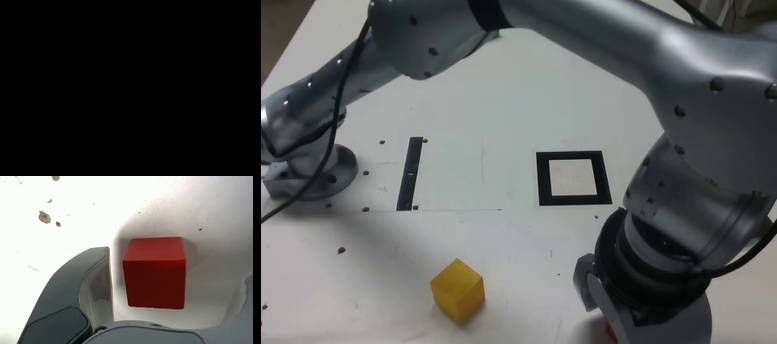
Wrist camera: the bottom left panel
(1) Hey, how wide's the red cube at pixel x=154, y=271 in mm?
Solution: 39 millimeters
(2) What's the camera's distance to the red cube at pixel x=154, y=271 in mm?
Solution: 118 millimeters
